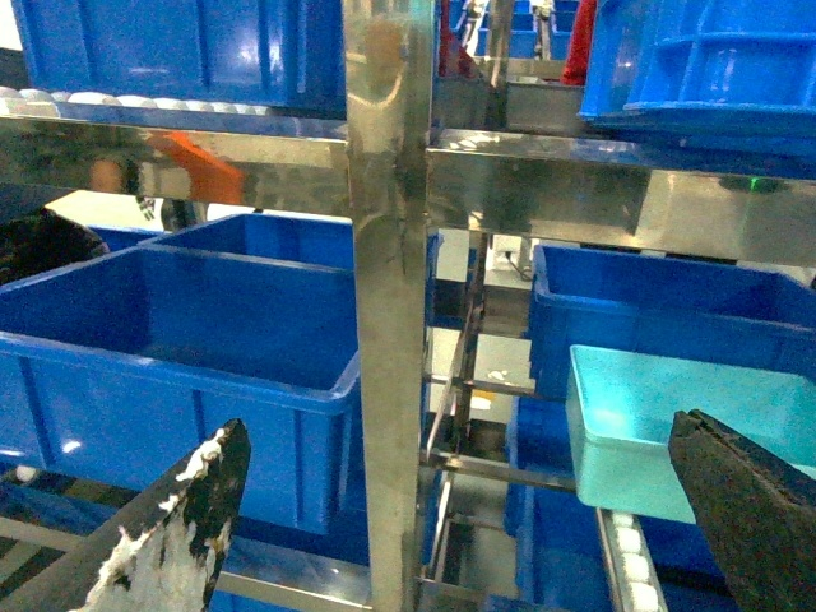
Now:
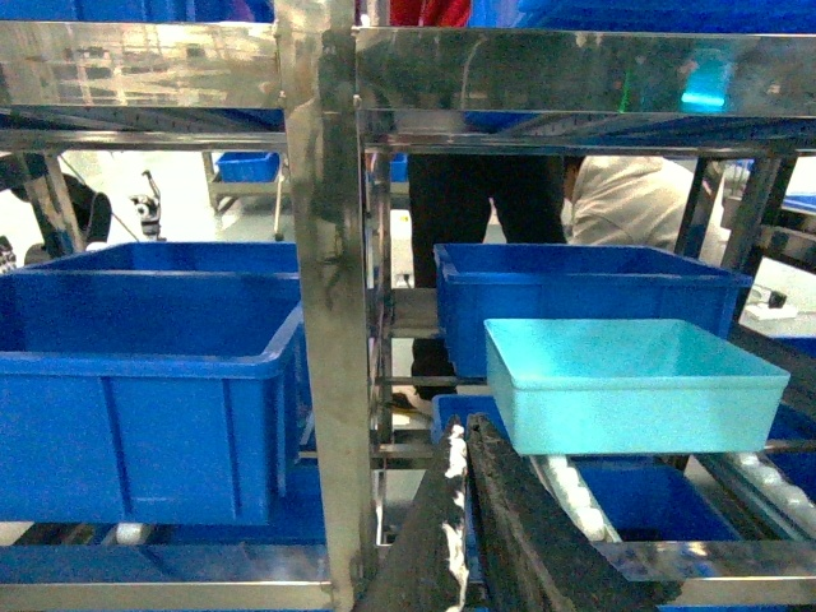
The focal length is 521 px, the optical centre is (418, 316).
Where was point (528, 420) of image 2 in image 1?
[595, 475]
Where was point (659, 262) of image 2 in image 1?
[790, 295]
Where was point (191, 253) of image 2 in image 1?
[298, 231]
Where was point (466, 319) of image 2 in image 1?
[551, 341]
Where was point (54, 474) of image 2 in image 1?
[152, 461]
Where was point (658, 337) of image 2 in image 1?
[768, 392]
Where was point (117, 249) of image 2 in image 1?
[232, 221]
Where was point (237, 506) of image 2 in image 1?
[299, 518]
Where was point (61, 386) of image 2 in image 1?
[160, 392]
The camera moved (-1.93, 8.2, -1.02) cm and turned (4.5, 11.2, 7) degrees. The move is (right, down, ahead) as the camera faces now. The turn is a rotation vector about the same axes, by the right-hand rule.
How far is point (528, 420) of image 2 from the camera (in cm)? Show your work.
Same point in image 1: (595, 475)
Lens distortion: small
Without the rotation = (595, 475) rotated by (-4.5, -11.2, -7) degrees = (510, 495)
Disparity in y = 495 − 420 = 75 px
Pixels from centre = 495 − 316 = 179 px
Depth = (focal length × move down − pixels from centre × move ahead) ÷ disparity = (521 × 8.2 − 179 × (-1.02)) ÷ 75 = (4272.2 − (-182.58)) ÷ 75 = 4454.78 ÷ 75 = 59.4 cm
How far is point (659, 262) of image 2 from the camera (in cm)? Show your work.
Same point in image 1: (790, 295)
Lens distortion: small
Without the rotation = (790, 295) rotated by (-4.5, -11.2, -7) degrees = (651, 302)
Disparity in y = 302 − 262 = 40 px
Pixels from centre = 302 − 316 = -14 px
Depth = (focal length × move down − pixels from centre × move ahead) ÷ disparity = (521 × 8.2 − (-14) × (-1.02)) ÷ 40 = (4272.2 − 14.28) ÷ 40 = 4257.92 ÷ 40 = 106.4 cm
